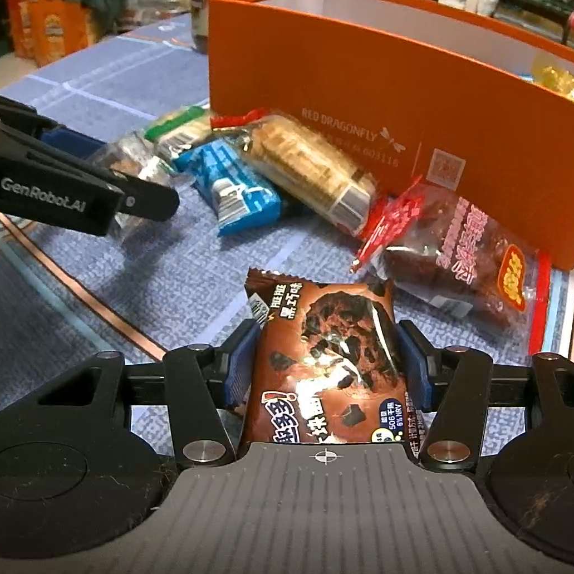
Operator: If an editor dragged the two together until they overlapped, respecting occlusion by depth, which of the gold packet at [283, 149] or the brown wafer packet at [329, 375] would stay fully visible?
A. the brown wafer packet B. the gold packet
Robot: A
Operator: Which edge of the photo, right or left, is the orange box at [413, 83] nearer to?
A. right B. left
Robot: A
